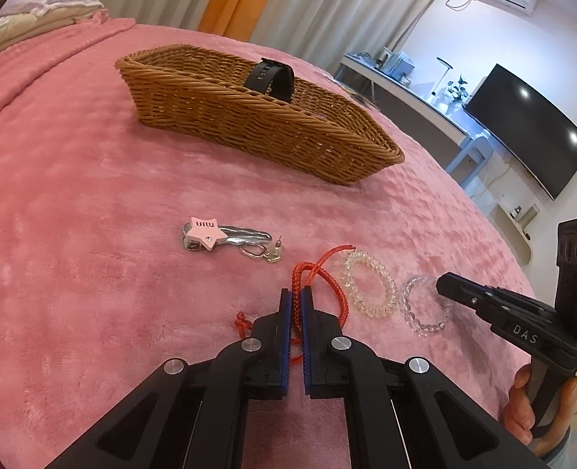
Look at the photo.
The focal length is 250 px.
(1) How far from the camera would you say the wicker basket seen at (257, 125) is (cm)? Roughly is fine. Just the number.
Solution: 19
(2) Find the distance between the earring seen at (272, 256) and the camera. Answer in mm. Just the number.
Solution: 149
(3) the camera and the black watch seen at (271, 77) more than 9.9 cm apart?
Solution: Yep
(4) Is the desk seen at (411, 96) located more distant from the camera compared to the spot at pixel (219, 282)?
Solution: Yep
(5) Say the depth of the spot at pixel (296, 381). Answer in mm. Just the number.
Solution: 102
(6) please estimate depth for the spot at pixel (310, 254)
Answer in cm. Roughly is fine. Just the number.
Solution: 16
